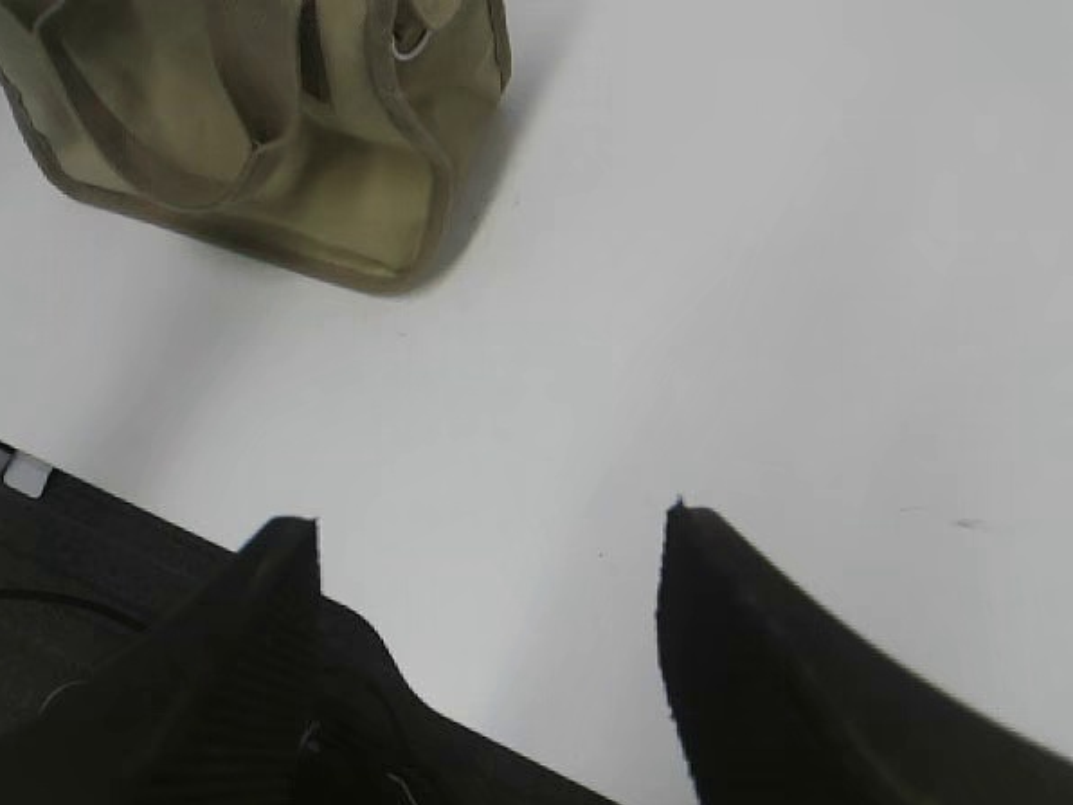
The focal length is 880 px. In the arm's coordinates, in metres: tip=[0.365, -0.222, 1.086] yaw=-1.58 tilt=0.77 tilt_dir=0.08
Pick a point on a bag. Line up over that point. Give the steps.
Bag: at (265, 126)
Spot straight below the gripper: (536, 676)
Gap right in the image ≈ -0.113 m
Gap up in the image ≈ 0.235 m
Image right, in the arm's axes = (cos(yaw), sin(yaw)) = (cos(-1.58), sin(-1.58)) = (-0.009, -1.000)
Image up, in the arm's axes = (-sin(yaw), cos(yaw)) = (1.000, -0.009)
Move = gap right × image right + gap up × image up = -0.113 × (-0.009, -1.000) + 0.235 × (1.000, -0.009) = (0.236, 0.111) m
Goal = tip + move = (0.365, -0.222) + (0.236, 0.111) = (0.601, -0.111) m
Distance to move = √(0.236² + 0.111²) = 0.261 m
Already lined up (within 0.02 m)? 0.261 ≥ 0.02, so no
